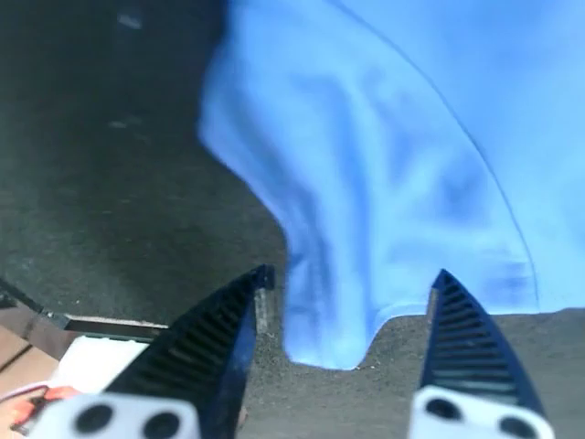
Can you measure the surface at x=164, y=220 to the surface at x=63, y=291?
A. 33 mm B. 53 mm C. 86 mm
C.
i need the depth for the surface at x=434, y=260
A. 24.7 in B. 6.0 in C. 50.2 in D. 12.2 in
B.
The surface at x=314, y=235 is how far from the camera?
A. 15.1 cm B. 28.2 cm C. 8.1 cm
A.
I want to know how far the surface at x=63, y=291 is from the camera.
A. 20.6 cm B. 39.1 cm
A.
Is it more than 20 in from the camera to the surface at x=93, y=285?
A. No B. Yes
A.
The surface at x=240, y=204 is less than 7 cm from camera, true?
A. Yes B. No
B.
